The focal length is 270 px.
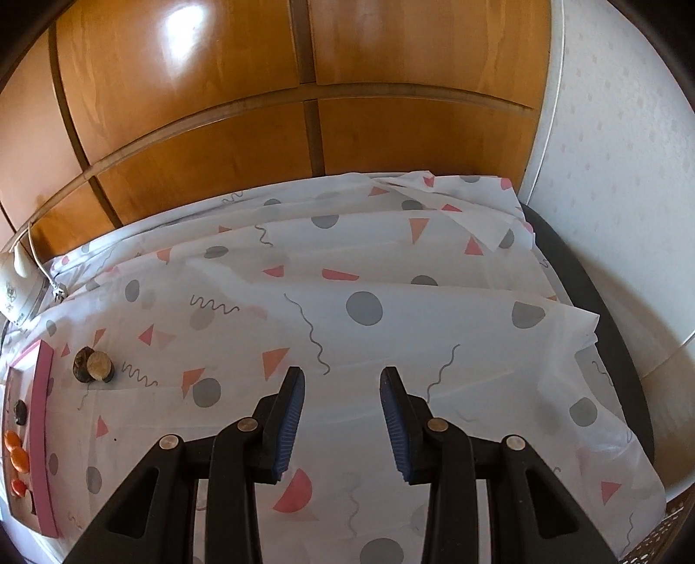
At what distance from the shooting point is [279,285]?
0.251m

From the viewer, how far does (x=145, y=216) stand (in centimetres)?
36.2

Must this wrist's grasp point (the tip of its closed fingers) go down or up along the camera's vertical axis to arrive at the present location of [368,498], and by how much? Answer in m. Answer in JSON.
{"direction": "down", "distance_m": 0.106}

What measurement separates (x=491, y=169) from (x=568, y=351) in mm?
360

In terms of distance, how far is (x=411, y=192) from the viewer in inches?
13.19

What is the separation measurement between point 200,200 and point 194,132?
119 mm

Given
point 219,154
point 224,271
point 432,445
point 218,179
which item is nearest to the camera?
point 432,445

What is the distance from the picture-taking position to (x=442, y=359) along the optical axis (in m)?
0.212

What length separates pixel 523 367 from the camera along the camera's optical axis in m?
0.193

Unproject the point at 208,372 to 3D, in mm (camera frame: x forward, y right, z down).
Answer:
(224, -126, 66)

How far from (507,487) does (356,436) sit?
150 millimetres

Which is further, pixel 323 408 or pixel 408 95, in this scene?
pixel 408 95

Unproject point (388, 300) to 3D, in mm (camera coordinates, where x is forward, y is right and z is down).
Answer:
(214, 37, -1)

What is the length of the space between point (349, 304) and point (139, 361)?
24.1cm

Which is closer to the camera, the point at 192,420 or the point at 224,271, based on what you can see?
the point at 192,420

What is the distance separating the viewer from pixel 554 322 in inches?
6.61

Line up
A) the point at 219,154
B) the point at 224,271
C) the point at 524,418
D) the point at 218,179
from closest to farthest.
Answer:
the point at 524,418 < the point at 224,271 < the point at 219,154 < the point at 218,179

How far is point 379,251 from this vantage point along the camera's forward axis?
0.292 metres

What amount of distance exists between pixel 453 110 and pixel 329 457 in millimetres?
455

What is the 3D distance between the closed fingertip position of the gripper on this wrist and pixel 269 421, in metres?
0.055

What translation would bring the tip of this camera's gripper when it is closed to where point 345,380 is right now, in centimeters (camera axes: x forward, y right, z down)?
(8.5, 0.2, 2.8)

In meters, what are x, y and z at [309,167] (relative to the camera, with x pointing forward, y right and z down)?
(0.362, -0.050, -0.202)

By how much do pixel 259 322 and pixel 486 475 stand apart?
0.767ft

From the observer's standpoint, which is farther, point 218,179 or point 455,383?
point 218,179

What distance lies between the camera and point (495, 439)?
0.171m

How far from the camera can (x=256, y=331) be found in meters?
0.249

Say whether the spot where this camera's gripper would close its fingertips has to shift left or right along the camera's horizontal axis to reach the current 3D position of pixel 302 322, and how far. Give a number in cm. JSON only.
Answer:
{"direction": "left", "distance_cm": 3.8}
